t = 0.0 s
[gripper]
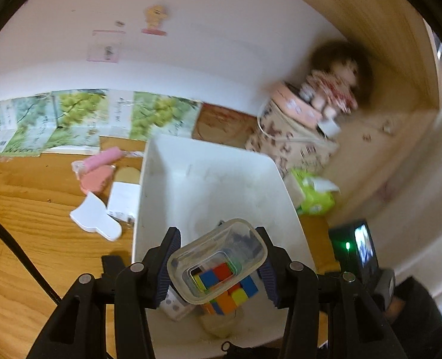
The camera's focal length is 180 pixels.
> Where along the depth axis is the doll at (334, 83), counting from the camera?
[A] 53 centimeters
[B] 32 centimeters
B
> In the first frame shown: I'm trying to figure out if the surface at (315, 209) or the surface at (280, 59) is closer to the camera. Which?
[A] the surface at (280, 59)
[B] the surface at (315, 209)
A
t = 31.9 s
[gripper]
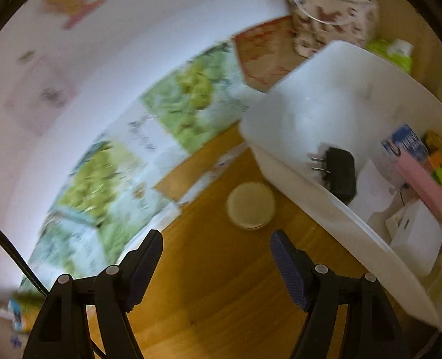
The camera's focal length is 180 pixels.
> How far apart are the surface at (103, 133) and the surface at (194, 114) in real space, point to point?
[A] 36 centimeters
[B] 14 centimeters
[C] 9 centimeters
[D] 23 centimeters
B
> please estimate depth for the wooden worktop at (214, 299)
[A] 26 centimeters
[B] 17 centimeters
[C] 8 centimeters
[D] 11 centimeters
B
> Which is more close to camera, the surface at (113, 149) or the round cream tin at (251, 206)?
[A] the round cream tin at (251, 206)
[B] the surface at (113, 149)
A
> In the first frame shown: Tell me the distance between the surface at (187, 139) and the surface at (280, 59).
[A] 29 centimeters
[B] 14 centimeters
A
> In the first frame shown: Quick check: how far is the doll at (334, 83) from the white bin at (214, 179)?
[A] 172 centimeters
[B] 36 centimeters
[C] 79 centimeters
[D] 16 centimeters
B
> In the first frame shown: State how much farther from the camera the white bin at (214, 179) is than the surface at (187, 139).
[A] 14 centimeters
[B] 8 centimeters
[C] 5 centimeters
B
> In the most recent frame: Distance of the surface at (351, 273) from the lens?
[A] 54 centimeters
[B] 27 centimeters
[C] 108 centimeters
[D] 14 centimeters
D
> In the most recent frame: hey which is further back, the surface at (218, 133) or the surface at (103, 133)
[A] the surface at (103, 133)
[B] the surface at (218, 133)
B
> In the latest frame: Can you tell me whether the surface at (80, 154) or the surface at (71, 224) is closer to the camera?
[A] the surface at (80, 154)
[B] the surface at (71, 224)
A
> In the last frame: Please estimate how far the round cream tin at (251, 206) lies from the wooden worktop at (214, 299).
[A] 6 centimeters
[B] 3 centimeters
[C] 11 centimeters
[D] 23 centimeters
C
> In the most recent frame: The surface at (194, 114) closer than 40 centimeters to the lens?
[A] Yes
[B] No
A
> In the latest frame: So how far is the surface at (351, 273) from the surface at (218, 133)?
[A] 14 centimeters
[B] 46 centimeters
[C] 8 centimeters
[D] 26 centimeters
D
